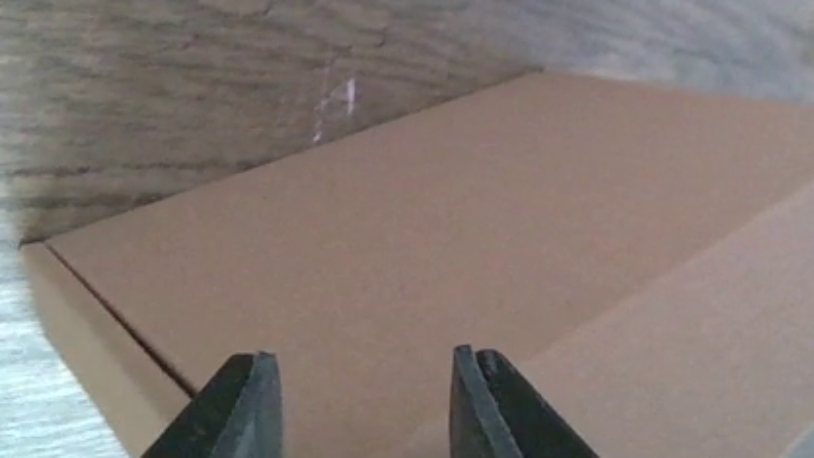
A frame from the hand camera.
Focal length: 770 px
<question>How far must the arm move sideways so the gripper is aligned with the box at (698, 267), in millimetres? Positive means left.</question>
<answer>-64</answer>
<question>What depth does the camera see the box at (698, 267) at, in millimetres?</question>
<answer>147</answer>
